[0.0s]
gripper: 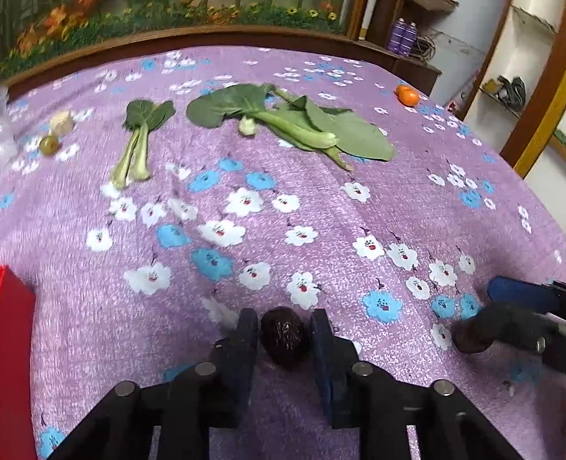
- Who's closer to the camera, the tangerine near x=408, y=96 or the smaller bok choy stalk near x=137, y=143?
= smaller bok choy stalk
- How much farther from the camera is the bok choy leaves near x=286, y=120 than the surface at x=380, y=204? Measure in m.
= 0.04
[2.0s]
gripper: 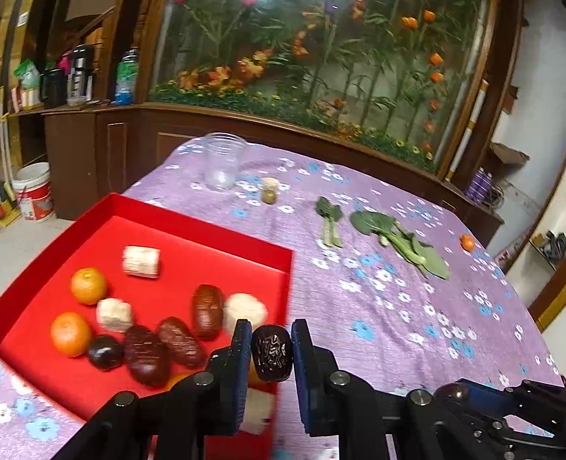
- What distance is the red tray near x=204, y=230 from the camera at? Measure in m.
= 0.29
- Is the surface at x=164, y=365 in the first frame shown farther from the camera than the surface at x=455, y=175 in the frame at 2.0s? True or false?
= false
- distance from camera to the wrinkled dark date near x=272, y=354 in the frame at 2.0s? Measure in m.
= 0.11
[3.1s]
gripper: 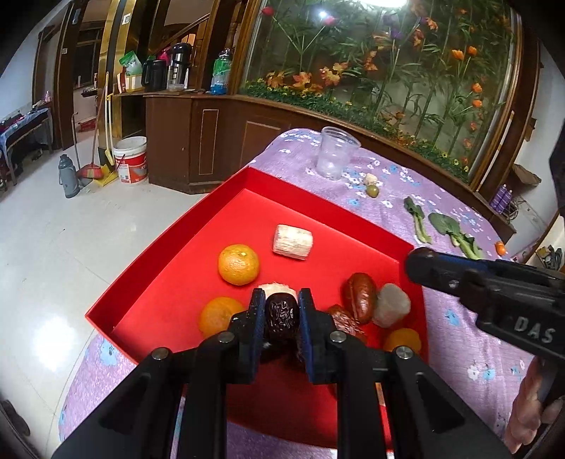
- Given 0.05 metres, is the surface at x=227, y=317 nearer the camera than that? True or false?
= false
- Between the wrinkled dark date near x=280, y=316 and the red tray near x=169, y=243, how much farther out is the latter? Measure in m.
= 0.04
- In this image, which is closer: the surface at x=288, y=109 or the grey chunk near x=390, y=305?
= grey chunk near x=390, y=305
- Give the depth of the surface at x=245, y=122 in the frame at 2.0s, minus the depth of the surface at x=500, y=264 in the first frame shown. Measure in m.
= 1.06
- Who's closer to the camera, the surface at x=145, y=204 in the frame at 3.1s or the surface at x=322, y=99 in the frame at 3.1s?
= surface at x=322, y=99 in the frame at 3.1s
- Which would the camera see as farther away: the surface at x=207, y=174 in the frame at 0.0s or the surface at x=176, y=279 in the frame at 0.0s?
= surface at x=207, y=174 in the frame at 0.0s
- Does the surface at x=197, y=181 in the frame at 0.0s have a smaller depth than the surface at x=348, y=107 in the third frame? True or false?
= true
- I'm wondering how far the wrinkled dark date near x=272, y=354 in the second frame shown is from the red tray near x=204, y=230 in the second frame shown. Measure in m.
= 0.21
